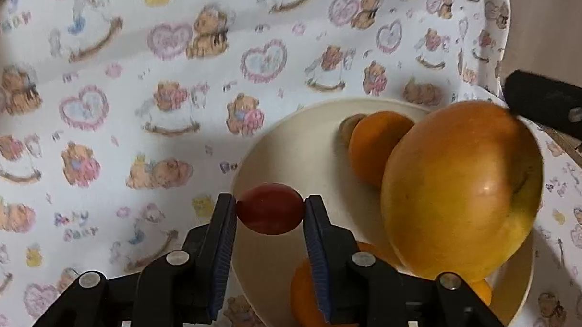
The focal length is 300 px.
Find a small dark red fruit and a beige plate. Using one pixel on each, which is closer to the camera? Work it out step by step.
Small dark red fruit: at (269, 208), depth ≈ 11.6 cm
Beige plate: at (301, 153), depth ≈ 19.7 cm
Compare the depths: 11.6 < 19.7
Closer: small dark red fruit
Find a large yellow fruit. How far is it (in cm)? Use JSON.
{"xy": [464, 175], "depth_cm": 8.7}
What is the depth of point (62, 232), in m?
0.16
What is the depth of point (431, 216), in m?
0.09
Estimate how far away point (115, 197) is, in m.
0.18
